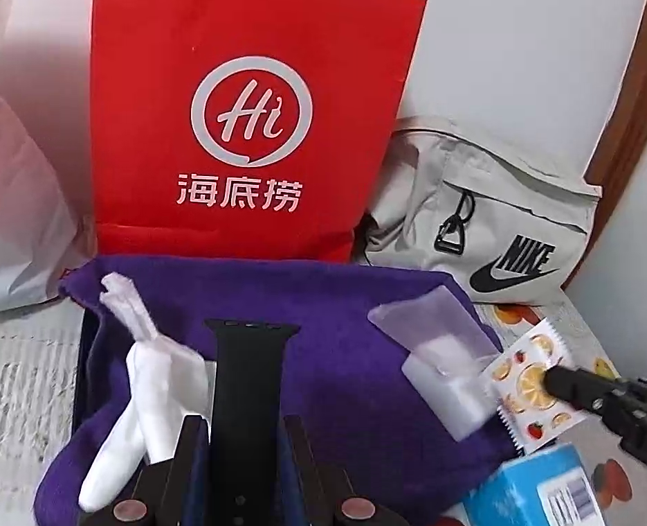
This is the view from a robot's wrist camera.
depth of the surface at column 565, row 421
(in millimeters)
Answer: Somewhere near 214 millimeters.
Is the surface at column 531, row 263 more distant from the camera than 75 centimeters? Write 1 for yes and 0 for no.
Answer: 0
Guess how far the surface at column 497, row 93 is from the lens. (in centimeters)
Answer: I'd estimate 48.5 centimeters.
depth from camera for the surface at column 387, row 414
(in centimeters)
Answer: The depth is 30.4 centimeters.
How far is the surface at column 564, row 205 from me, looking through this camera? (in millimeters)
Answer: That's 461 millimeters.
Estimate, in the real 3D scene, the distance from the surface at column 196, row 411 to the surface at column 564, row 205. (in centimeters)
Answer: roughly 47.0 centimeters
